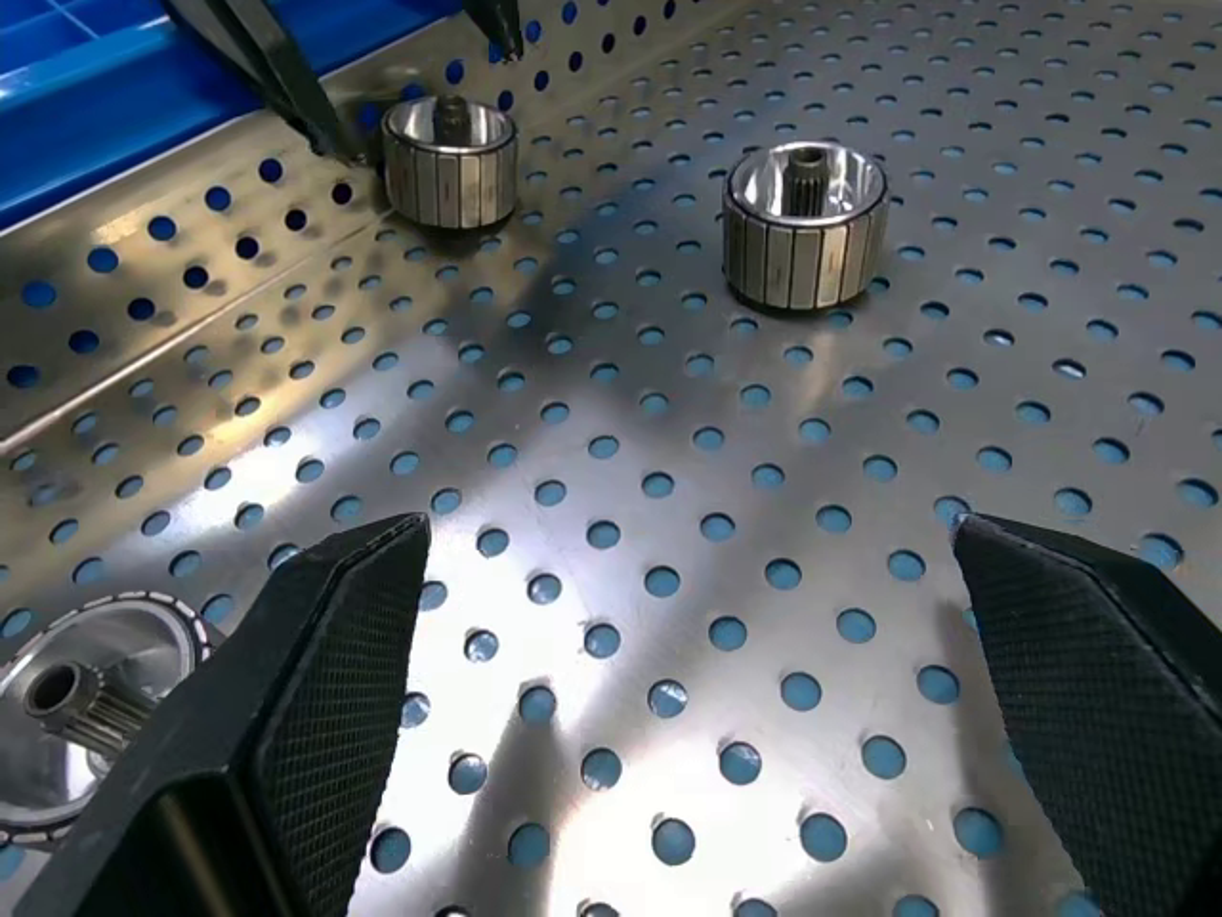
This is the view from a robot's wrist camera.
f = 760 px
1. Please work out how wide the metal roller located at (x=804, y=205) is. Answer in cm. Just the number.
3.4
